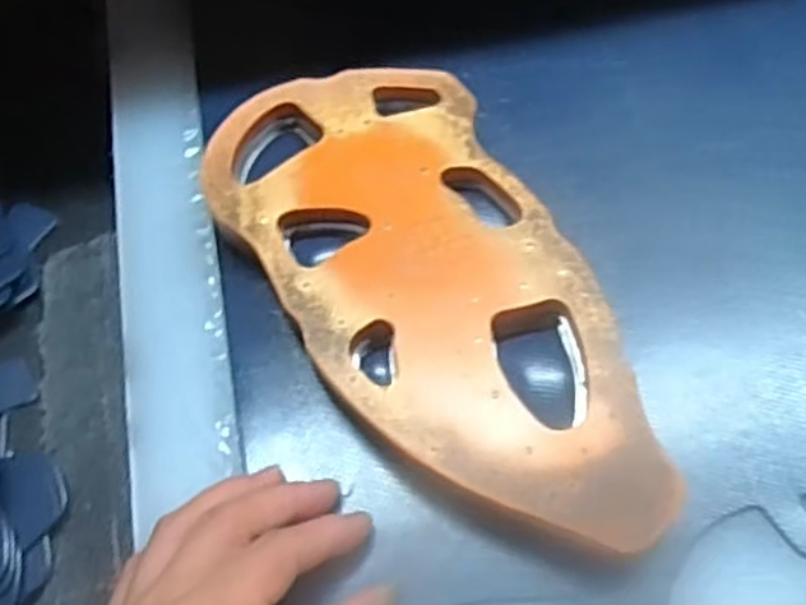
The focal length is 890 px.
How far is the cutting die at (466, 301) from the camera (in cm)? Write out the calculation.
Opposite edges: (297, 79), (620, 554)
Actual size ≈ 22.5 cm
Size in the image = sqrt((620 - 297)^2 + (554 - 79)^2) = 574 px
Distance from the camera = focal length * actual size / size in the image = 890 * 22.5 / 574 = 34.9 cm
